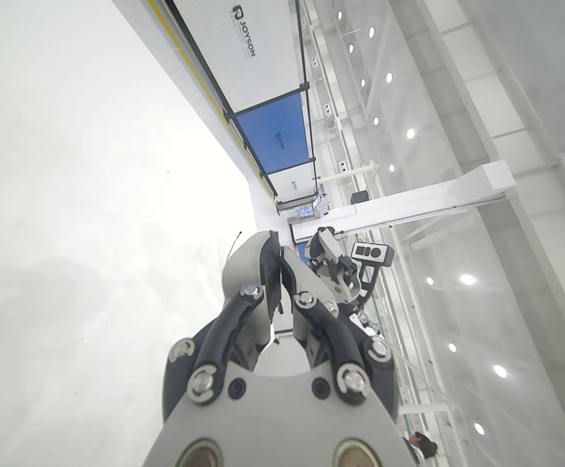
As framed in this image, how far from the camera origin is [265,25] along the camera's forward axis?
159.0 cm

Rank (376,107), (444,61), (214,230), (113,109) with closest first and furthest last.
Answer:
(113,109)
(214,230)
(444,61)
(376,107)

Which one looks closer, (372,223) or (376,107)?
(372,223)

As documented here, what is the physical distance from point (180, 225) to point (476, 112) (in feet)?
12.730

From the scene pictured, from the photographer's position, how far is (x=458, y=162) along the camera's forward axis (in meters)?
2.888

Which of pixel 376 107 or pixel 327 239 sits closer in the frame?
pixel 327 239

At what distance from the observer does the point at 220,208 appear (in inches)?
19.68

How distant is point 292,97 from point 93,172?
2.596 metres

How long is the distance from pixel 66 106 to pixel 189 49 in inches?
88.60

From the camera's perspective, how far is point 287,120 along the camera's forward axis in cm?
249.8

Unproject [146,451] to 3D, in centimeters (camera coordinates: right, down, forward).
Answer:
(-13.2, 20.7, 19.1)

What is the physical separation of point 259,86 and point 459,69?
2.780 metres

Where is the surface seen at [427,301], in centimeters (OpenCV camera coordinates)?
(303.6, 112.2, 401.4)

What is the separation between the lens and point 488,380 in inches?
113.47

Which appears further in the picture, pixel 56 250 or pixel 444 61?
pixel 444 61

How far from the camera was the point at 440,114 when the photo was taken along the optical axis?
299.7cm

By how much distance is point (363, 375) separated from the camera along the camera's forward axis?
6.0 centimetres

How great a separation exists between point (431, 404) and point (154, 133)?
231.24 inches

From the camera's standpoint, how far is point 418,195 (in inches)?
113.09

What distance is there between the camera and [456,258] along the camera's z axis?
3235 millimetres

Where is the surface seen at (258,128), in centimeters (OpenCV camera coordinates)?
(-23.2, -150.0, 255.8)

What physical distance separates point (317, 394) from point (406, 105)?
15.816ft

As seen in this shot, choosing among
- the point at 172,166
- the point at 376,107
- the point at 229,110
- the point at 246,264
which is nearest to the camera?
the point at 246,264
